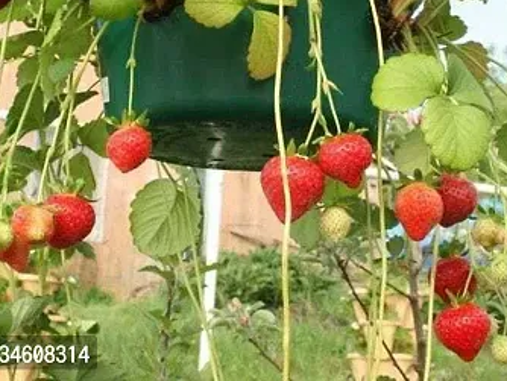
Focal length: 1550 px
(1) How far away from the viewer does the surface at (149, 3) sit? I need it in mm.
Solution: 1171 mm or so.
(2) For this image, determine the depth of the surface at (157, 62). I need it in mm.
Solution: About 1162 mm.
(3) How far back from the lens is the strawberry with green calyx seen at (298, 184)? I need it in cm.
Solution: Estimated at 102.5 cm.
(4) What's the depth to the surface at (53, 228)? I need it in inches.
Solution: Its depth is about 44.6 in.
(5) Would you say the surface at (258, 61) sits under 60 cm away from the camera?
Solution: no
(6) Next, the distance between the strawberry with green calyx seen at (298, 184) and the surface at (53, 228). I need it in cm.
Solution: ~21.1 cm
